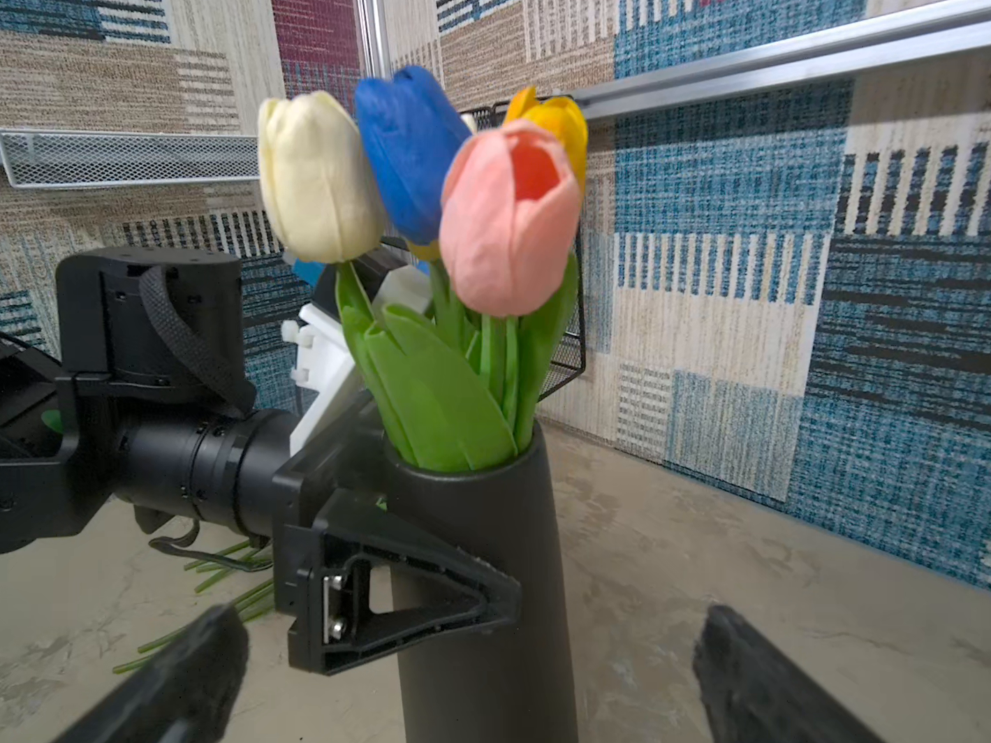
Determine if the cream tulip at (317,181) is positioned left of the end effector.
A. Yes
B. No
=> A
sideways offset the black vase vs gripper
=> right 0.9 cm
Looking at this photo, what's the depth of the cream tulip at (317,181)?
A. 24.9 cm
B. 46.1 cm
C. 13.5 cm
=> C
What's the vertical misalignment between the gripper heading and the cream tulip at (317,181), seen in the wrist cam?
A. up 7.2 cm
B. down 7.2 cm
=> A
